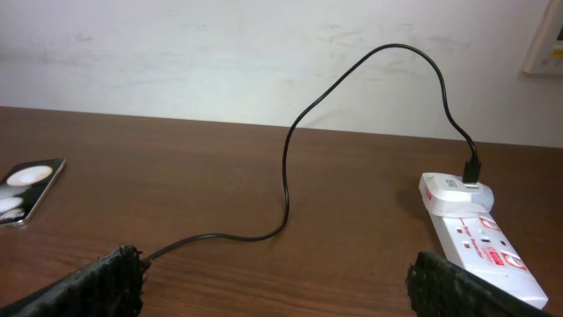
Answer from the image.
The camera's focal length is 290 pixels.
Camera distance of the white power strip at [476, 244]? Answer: Maybe 29.9 cm.
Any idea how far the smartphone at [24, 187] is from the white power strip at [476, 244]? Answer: Approximately 59.3 cm.
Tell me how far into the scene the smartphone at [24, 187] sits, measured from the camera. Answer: I'd say 41.2 cm.
